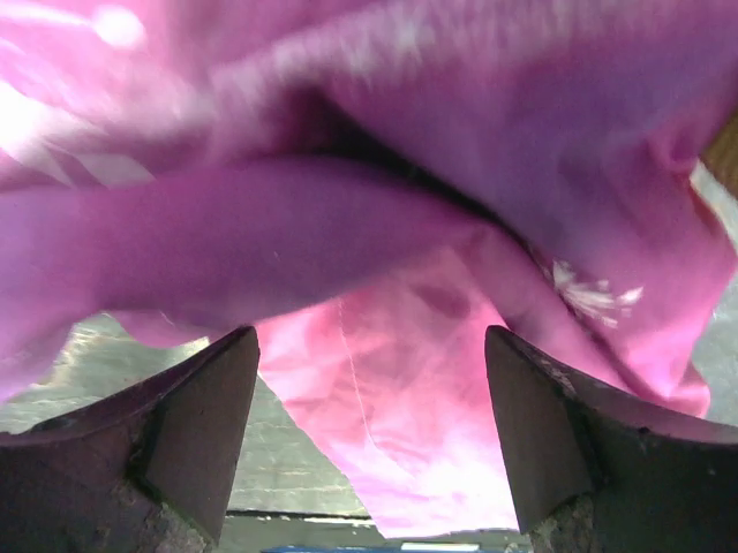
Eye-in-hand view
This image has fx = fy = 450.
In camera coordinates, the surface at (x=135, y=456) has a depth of 7.3 cm.
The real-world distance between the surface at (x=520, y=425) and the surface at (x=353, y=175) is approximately 7.8 cm.
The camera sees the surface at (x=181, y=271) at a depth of 12.4 cm.
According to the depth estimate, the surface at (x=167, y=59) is 10.4 cm from the camera.
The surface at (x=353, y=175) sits 12.1 cm from the camera.
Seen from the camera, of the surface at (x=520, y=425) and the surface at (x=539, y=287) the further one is the surface at (x=539, y=287).
